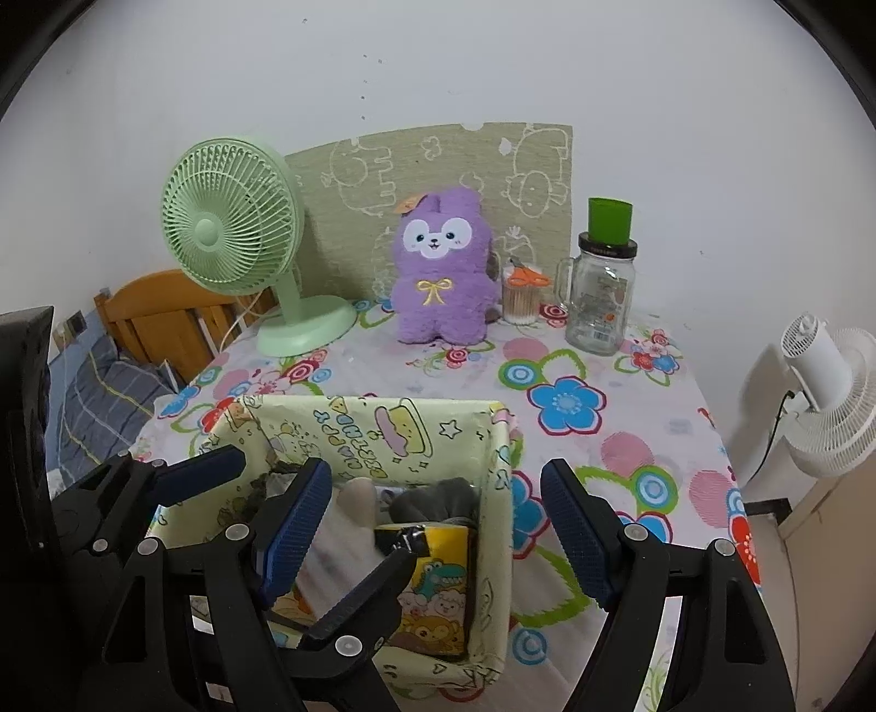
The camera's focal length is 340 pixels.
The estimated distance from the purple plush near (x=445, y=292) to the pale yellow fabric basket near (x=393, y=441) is 24 centimetres.
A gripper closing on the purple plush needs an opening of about 12 centimetres.
